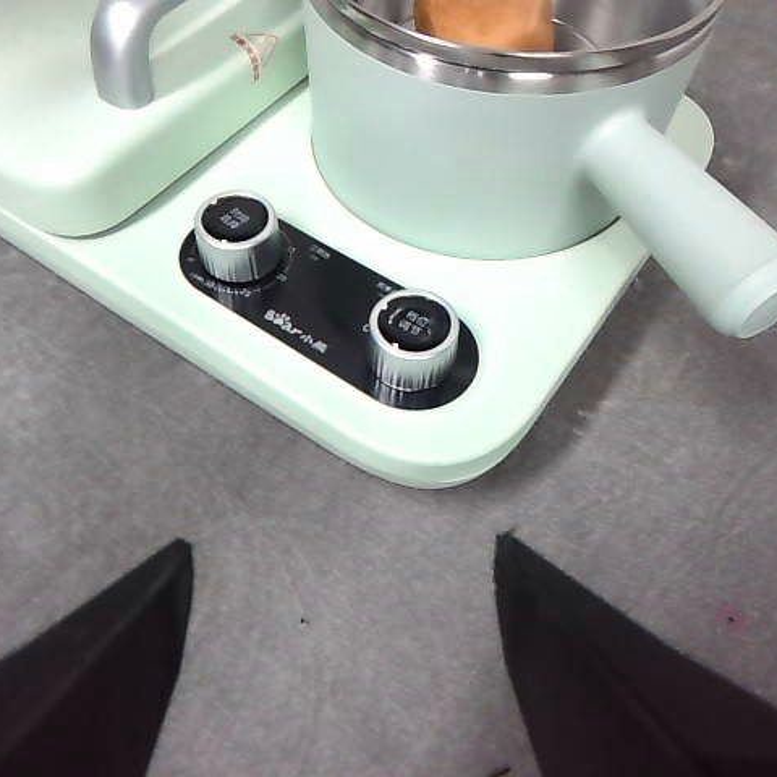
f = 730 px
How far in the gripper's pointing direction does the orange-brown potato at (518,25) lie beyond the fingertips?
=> 18.8cm or so.
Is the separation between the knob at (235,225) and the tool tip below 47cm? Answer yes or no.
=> yes
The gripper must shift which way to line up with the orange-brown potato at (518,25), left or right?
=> Going by the photo, right.
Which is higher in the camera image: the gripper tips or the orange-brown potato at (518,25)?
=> The orange-brown potato at (518,25) is higher in the camera image.
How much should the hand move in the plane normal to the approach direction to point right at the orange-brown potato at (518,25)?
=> It's 6.3cm right and 9.8cm up.
